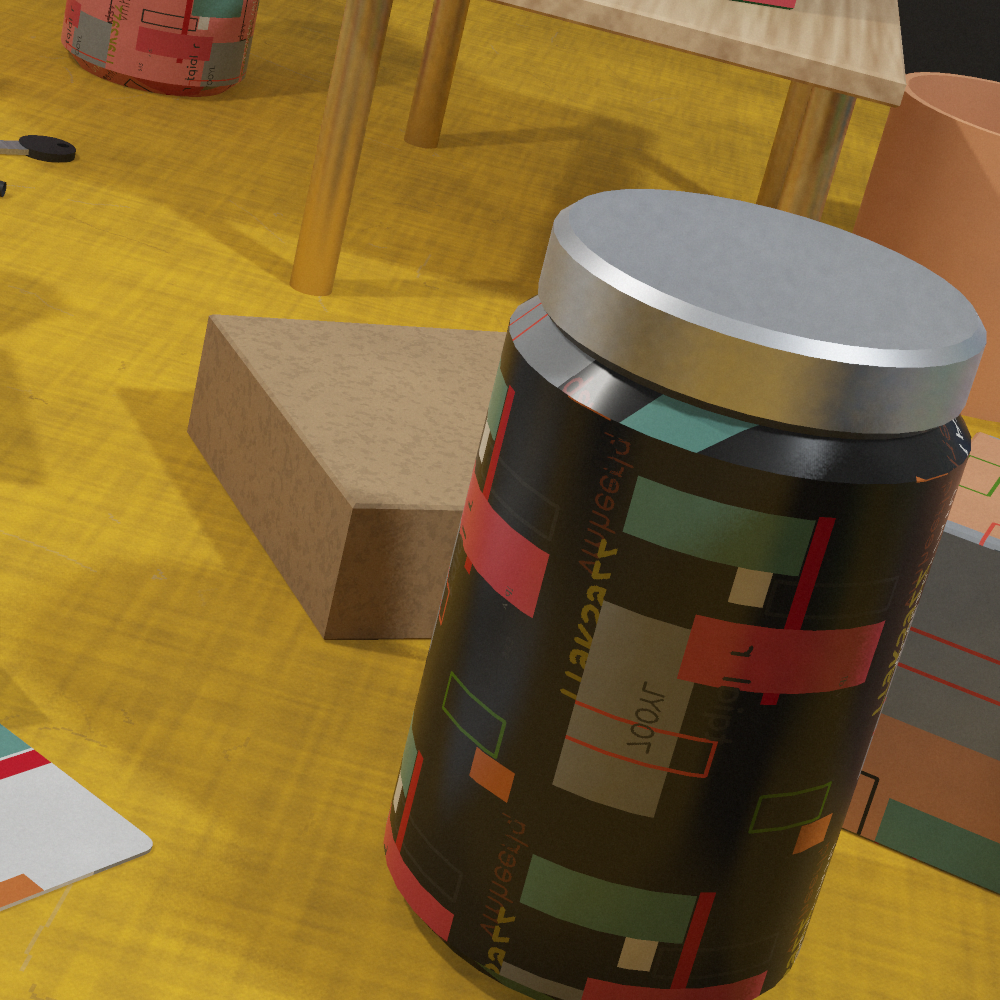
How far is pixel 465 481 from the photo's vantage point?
495 mm

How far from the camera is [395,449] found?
19.78 inches

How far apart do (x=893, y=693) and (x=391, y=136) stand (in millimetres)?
460

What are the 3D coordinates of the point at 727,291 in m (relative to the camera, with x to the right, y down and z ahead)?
(0.035, -0.032, 0.347)

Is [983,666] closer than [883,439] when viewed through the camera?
No

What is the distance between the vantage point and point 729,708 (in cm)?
35.5

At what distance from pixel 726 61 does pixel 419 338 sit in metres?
0.123

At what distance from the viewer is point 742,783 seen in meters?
0.362

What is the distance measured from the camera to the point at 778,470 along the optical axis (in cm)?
33.9

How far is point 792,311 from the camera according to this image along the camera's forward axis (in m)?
0.345

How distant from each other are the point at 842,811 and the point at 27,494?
0.217 meters

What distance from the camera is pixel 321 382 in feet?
1.733

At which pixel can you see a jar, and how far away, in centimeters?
(678,596), 34.8 centimeters

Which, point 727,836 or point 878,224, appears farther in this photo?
point 878,224

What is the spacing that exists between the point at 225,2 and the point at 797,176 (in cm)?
27.4

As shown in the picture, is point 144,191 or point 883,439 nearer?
point 883,439

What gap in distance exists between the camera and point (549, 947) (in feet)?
1.231

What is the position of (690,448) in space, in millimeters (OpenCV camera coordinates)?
(28, -8, 339)
